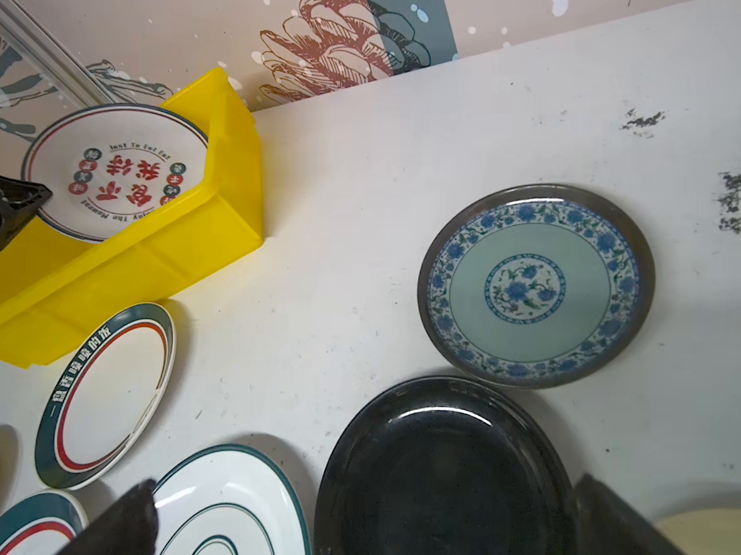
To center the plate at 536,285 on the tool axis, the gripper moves 11.5 cm right and 5.7 cm down.
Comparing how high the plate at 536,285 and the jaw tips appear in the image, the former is higher.
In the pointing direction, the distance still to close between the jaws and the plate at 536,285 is 19.6 cm.
